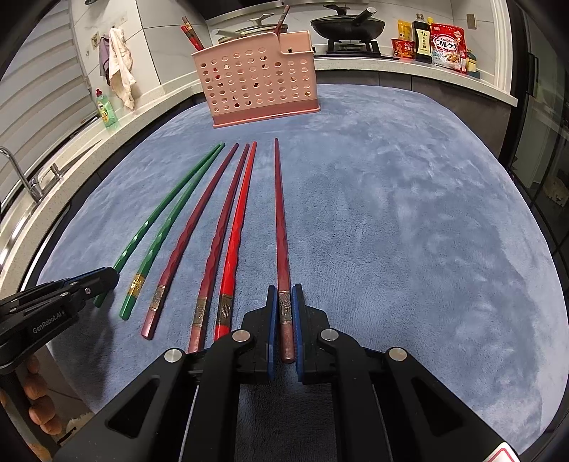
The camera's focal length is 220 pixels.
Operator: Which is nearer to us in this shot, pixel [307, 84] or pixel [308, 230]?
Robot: pixel [308, 230]
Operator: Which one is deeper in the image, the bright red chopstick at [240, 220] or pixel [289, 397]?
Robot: the bright red chopstick at [240, 220]
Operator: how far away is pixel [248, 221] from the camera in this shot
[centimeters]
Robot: 16.8 centimetres
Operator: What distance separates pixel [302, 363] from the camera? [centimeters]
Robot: 6.6 centimetres
